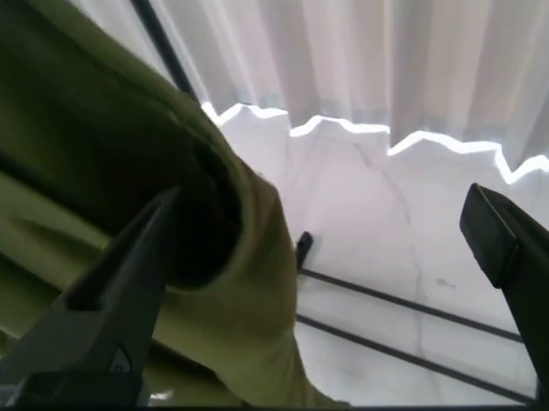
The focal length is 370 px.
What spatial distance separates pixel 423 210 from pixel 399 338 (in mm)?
433

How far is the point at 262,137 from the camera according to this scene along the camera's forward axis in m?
1.574

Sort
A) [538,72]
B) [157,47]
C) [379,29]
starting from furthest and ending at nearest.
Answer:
[157,47] > [379,29] > [538,72]

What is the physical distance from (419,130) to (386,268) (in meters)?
0.560

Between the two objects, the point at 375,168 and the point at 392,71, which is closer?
the point at 392,71

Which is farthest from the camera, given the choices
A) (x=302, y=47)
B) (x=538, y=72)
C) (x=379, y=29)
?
(x=302, y=47)

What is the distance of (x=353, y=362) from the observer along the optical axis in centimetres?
99.6

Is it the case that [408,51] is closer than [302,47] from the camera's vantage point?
Yes

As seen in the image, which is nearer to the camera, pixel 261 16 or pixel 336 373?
pixel 336 373

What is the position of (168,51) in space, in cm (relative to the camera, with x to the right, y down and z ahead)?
(-42.3, -62.0, 151.2)

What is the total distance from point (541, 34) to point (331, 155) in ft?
2.455

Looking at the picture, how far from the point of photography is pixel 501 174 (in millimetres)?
1208

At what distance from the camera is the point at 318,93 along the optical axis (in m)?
1.457

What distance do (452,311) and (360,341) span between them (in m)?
0.271

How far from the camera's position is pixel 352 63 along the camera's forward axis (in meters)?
1.247

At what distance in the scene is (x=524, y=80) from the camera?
101.5 cm

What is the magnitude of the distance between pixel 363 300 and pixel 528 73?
31.61 inches

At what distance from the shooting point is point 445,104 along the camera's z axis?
121.6 centimetres

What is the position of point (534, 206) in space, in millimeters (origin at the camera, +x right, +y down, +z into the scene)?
(826, 2, 1115)

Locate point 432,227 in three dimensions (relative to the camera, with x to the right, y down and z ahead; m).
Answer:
(0.511, 0.072, 1.160)

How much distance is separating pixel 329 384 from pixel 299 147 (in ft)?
2.891

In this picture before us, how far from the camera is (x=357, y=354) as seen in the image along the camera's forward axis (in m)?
1.005

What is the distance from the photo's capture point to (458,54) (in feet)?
3.451
